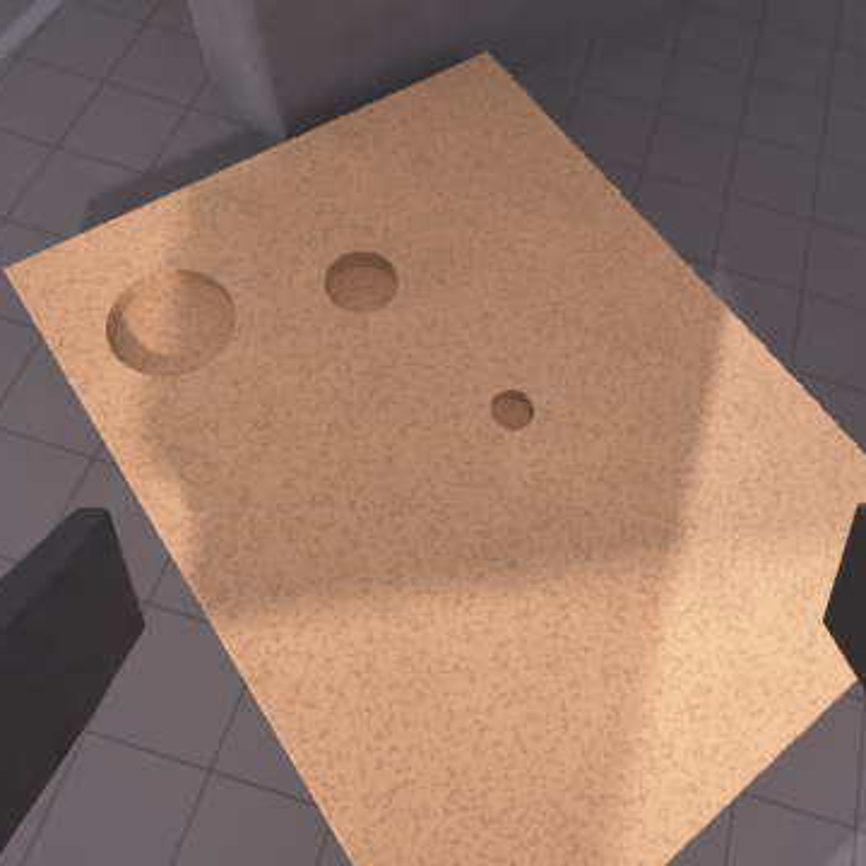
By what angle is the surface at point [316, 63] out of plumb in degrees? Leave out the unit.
0
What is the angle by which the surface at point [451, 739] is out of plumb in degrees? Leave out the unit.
90
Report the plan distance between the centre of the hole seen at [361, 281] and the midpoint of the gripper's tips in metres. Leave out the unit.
0.066
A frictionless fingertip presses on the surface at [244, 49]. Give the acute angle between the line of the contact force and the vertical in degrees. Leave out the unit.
90
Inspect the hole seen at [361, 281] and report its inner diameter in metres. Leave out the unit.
0.015
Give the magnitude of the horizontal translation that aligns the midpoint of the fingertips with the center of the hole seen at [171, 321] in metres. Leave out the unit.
0.077
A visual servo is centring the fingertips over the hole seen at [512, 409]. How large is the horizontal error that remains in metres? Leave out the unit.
0.036
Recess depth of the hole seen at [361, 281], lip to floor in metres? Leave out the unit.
0.005
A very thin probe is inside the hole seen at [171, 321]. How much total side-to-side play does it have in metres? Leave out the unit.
0.024
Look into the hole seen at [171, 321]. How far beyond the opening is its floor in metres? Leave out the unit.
0.004
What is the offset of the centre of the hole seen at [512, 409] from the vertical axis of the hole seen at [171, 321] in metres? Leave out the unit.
0.067
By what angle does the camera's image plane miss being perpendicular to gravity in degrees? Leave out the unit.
22
